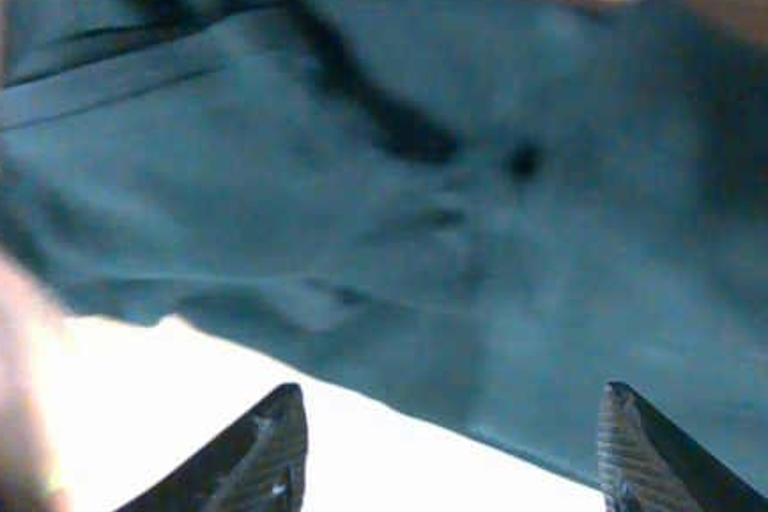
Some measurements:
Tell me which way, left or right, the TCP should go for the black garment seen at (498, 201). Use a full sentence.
The black garment seen at (498, 201) lies to the gripper's right.
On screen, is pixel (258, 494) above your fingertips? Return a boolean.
False.
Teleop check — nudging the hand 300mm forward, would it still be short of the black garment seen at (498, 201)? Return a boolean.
false
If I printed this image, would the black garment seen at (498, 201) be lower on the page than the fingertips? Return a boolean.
False.
